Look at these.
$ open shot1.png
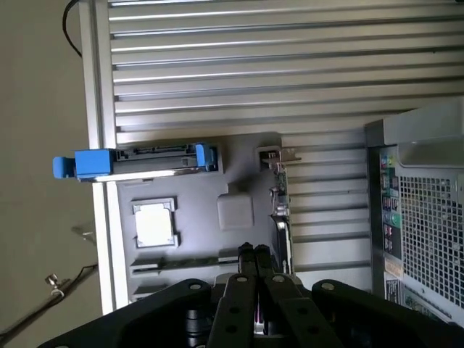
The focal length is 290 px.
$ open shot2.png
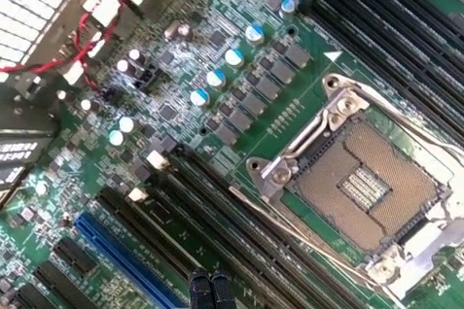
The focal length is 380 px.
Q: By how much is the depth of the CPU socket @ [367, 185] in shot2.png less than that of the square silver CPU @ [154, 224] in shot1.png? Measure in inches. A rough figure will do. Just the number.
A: 7
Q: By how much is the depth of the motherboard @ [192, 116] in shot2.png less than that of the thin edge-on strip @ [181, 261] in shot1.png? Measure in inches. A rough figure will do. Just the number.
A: 6
